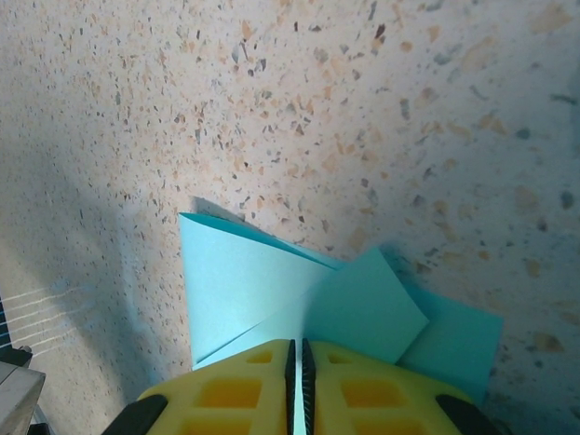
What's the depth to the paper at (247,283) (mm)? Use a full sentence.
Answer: The estimated depth of the paper at (247,283) from the camera is 103 mm.
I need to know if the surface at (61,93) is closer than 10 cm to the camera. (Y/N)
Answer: N.
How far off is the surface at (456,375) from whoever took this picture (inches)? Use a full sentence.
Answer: In camera coordinates, the surface at (456,375) has a depth of 2.7 in.
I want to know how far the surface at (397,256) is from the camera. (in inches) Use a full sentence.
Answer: The estimated depth of the surface at (397,256) from the camera is 2.8 in.
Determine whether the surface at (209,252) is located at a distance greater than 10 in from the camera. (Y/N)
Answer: N.
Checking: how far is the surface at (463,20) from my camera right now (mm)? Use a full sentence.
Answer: Along the camera's viewing axis, the surface at (463,20) is 56 mm out.
